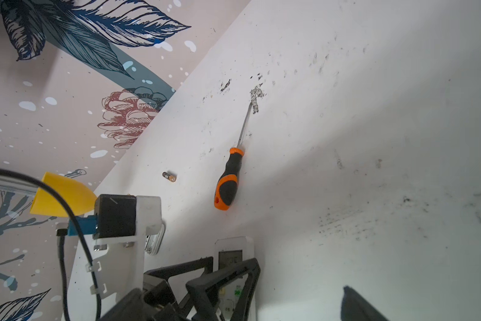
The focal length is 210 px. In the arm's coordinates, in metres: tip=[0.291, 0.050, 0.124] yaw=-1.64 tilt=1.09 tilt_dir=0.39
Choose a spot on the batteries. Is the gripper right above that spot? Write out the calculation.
Batteries: pixel (169, 177)
Where the gripper would land: (329, 292)
Offset right in the picture ≈ -0.263 m
Offset up in the picture ≈ 0.182 m
Picture right, in the arm's axes = (cos(yaw), sin(yaw)) = (cos(-1.64), sin(-1.64)) = (-0.069, -0.998)
Picture up, in the arm's axes = (-sin(yaw), cos(yaw)) = (0.998, -0.069)
Move = offset right × picture right + offset up × picture up = -0.263 × (-0.069, -0.998) + 0.182 × (0.998, -0.069) = (0.200, 0.250) m
Target = tip + move = (0.291, 0.050) + (0.200, 0.250) = (0.491, 0.300) m
Length of the move = √(0.200² + 0.250²) = 0.320 m
Lined up (within 0.02 m)? 0.320 ≥ 0.02, so no
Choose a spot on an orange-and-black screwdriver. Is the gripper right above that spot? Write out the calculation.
Orange-and-black screwdriver: pixel (226, 187)
Where the gripper would land: (329, 292)
Offset right in the picture ≈ -0.100 m
Offset up in the picture ≈ 0.110 m
Picture right, in the arm's axes = (cos(yaw), sin(yaw)) = (cos(-1.64), sin(-1.64)) = (-0.069, -0.998)
Picture up, in the arm's axes = (-sin(yaw), cos(yaw)) = (0.998, -0.069)
Move = offset right × picture right + offset up × picture up = -0.100 × (-0.069, -0.998) + 0.110 × (0.998, -0.069) = (0.117, 0.092) m
Target = tip + move = (0.291, 0.050) + (0.117, 0.092) = (0.408, 0.142) m
Length of the move = √(0.117² + 0.092²) = 0.149 m
Lined up (within 0.02 m)? 0.149 ≥ 0.02, so no
